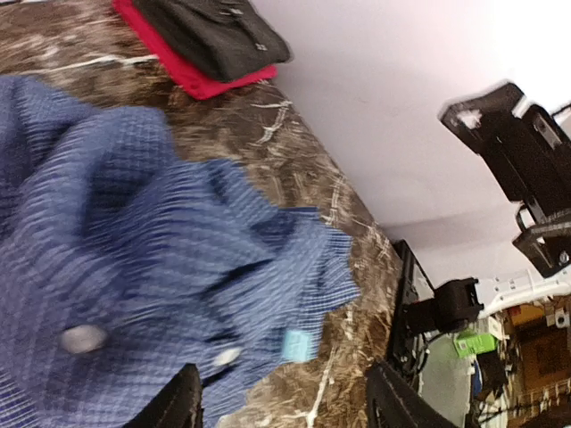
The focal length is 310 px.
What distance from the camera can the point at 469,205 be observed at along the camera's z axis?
570 mm

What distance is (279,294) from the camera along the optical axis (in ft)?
0.535

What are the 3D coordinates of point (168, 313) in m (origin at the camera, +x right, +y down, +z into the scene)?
(-0.045, 0.040, 0.116)

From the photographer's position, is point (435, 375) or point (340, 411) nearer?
point (340, 411)

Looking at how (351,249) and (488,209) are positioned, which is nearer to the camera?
(351,249)

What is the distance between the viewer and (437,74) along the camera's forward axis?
0.472 meters

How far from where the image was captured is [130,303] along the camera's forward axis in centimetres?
10.5

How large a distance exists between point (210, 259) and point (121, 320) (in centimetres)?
4.7

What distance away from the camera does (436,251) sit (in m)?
0.660

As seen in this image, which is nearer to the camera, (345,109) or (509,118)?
(509,118)

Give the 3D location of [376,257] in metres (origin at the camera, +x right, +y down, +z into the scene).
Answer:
(0.180, 0.077, 0.537)

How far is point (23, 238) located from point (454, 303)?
534 mm

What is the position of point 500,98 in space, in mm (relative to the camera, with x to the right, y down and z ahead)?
(154, -81, 162)

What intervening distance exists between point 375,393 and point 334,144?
60.7cm

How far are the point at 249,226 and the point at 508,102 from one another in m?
0.200

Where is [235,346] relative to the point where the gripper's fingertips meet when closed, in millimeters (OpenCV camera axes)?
(-24, 12, 52)

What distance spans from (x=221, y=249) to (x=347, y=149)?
1.789 feet

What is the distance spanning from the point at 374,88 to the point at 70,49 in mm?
510

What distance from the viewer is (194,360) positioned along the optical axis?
0.126 metres

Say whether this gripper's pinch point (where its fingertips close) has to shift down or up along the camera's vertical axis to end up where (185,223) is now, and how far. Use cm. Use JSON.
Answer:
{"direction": "up", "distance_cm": 5.0}

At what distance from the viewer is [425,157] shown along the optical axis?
1.855 ft

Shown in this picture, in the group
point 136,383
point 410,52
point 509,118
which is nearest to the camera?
point 136,383

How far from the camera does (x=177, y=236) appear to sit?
12.5 centimetres

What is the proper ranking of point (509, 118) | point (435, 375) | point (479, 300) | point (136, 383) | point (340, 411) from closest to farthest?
point (136, 383) < point (509, 118) < point (340, 411) < point (479, 300) < point (435, 375)

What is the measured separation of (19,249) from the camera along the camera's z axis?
9.0 cm

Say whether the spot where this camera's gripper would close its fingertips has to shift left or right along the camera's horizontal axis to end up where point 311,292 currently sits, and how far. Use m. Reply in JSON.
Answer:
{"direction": "right", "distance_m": 0.023}

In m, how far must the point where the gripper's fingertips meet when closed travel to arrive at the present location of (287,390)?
0.232
